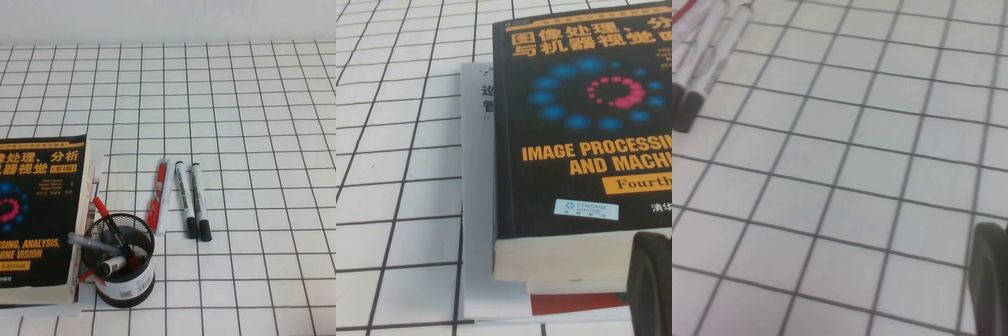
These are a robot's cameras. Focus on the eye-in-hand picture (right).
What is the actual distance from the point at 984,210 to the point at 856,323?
0.109 metres

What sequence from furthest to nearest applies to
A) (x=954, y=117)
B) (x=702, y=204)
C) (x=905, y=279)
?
(x=954, y=117) > (x=702, y=204) > (x=905, y=279)

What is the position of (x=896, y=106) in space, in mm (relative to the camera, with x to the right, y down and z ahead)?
(44, -48, 330)

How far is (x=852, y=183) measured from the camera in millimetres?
291

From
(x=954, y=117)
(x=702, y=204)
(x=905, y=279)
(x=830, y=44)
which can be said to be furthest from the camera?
(x=830, y=44)

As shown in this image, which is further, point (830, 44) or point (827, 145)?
point (830, 44)

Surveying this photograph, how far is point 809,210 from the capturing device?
28.0 cm

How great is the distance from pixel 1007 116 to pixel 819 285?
0.614 feet

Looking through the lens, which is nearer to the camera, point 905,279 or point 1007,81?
point 905,279

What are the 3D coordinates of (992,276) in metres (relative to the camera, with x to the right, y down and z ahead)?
(0.035, 0.025, 0.096)

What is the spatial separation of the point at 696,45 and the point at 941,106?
219mm

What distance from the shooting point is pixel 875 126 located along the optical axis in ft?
1.050

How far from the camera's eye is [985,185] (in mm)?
285

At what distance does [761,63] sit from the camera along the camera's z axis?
36.6 cm

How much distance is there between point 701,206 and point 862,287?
122 mm

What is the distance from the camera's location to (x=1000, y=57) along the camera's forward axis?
0.355 m

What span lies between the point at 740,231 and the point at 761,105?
112 millimetres

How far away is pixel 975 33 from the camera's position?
1.226 ft

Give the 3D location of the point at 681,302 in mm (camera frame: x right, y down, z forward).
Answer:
(-93, 79, 250)

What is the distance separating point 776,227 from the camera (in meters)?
0.274

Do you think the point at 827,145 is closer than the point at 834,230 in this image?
No

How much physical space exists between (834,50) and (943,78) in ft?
0.319

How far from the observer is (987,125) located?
0.315m
